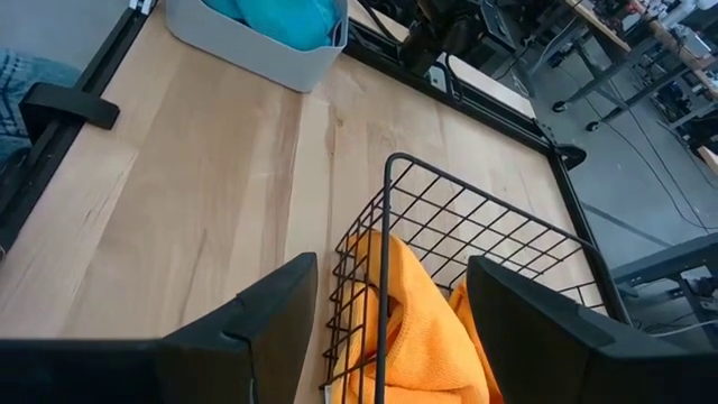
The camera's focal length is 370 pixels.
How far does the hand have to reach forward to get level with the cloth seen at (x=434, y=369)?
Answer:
9.9 centimetres
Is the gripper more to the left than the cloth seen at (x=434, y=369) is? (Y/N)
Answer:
Y
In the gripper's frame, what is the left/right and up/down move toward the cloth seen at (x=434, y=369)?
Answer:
right by 4.0 centimetres / down by 14.0 centimetres
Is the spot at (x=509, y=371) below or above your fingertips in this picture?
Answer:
below
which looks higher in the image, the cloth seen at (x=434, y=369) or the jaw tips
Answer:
the jaw tips
